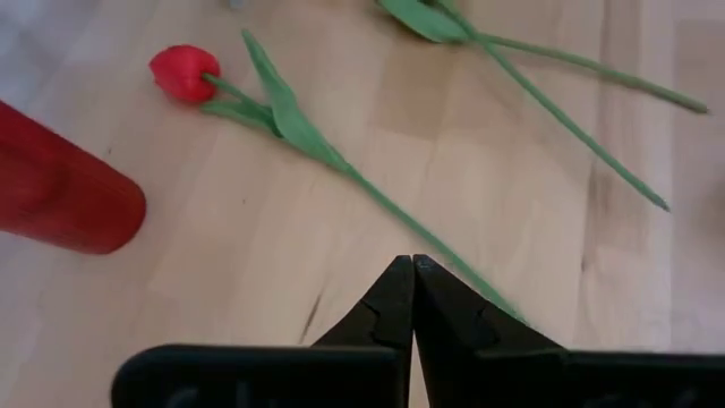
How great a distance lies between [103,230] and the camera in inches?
7.82

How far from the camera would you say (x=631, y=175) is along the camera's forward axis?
0.22 meters

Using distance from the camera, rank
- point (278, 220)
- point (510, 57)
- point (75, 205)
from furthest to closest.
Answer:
point (510, 57)
point (278, 220)
point (75, 205)

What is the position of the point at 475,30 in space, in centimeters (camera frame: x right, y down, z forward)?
(7.6, -12.3, 25.3)

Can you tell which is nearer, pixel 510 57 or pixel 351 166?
pixel 351 166

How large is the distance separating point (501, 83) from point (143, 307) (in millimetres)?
264

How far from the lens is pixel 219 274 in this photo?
0.698ft

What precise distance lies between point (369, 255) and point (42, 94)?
26.4 centimetres

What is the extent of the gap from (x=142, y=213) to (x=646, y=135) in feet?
1.04

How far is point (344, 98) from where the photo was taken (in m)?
0.25

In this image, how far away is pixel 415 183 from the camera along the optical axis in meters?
0.23

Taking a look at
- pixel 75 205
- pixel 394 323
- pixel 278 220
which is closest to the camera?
pixel 394 323

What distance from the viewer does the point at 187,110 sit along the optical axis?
0.827 ft

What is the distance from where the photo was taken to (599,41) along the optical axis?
0.838ft

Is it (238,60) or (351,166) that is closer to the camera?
(351,166)

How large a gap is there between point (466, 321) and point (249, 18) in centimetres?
28.8

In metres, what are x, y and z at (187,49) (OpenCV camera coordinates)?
(-0.115, -0.102, 0.235)

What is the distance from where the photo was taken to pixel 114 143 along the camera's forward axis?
0.25 metres

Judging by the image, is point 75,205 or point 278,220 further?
point 278,220

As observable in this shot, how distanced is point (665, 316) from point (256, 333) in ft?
0.73

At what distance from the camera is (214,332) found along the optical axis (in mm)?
202

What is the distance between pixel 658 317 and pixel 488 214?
10.3 cm

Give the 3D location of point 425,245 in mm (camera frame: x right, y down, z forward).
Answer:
(35, 22, 213)
